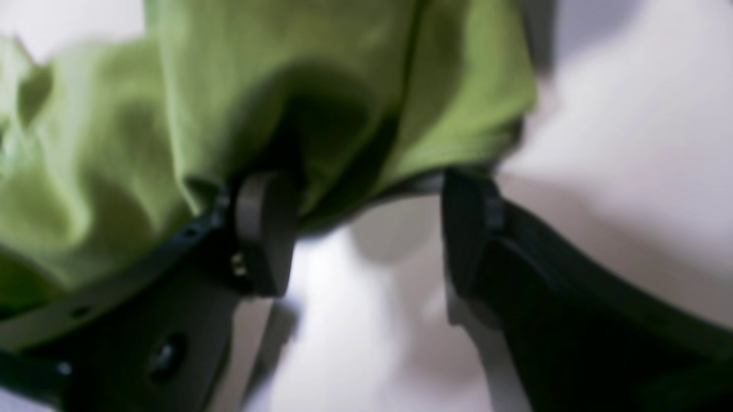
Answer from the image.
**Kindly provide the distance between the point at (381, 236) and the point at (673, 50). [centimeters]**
roughly 11.4 cm

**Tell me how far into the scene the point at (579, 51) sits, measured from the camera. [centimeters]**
roughly 10.8 cm

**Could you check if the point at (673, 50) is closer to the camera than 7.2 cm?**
no

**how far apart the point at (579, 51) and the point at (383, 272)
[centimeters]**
roughly 10.6 cm

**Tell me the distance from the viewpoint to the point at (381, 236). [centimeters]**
roughly 12.6 cm

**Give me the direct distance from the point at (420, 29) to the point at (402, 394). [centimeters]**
roughly 13.1 cm

